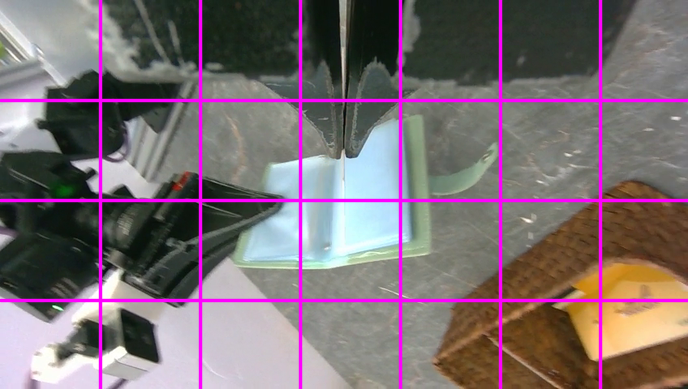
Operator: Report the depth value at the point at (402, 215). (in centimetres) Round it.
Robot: 22
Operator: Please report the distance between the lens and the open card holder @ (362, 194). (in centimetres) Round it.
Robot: 24
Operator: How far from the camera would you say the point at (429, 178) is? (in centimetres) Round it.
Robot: 34
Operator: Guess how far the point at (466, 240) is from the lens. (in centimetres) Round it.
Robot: 36
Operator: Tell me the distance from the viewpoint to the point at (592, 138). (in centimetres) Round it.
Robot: 24
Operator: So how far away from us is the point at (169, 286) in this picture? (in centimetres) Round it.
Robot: 28
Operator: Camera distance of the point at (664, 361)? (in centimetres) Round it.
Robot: 24
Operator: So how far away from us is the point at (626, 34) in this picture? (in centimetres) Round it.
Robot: 20
